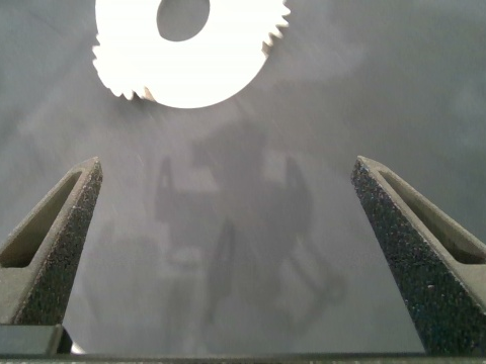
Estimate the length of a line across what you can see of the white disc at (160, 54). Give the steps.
Actual span ≈ 14.3 cm
Endpoints: (94, 54), (267, 54)
Span in pixels = 267 − 94 = 173 px
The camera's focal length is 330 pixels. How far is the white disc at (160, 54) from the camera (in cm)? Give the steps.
Distance from the camera = focal length × actual span / span in pixels = 330 × 14.3 / 173 = 27.3 cm
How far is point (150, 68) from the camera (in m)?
0.27
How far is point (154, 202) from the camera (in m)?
0.29
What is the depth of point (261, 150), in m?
0.28
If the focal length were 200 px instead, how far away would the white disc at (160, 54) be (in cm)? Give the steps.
Distance from the camera = focal length × actual span / span in pixels = 200 × 14.3 / 173 = 16.5 cm
